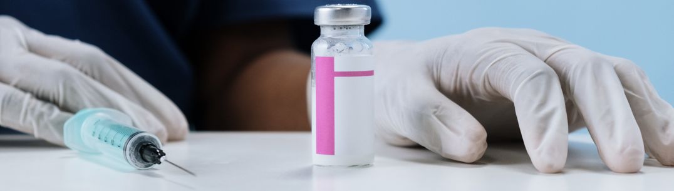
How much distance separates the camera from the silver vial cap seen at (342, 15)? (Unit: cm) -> about 34.9 cm
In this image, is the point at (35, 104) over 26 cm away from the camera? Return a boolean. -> true
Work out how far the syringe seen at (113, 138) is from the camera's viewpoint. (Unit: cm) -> about 37.3 cm
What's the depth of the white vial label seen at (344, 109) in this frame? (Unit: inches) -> about 14.0 in
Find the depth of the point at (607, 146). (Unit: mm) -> about 346 mm
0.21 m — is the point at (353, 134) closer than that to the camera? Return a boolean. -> false
